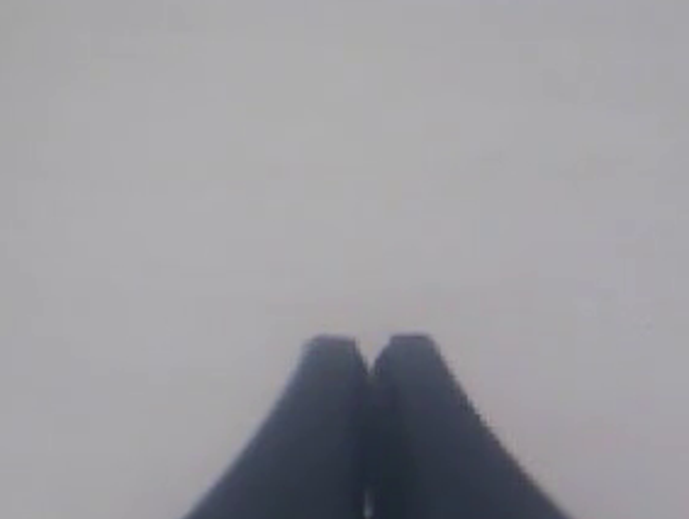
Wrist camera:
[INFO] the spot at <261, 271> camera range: 40 centimeters
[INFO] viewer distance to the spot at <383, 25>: 53 centimeters
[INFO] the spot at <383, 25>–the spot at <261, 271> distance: 17 centimeters
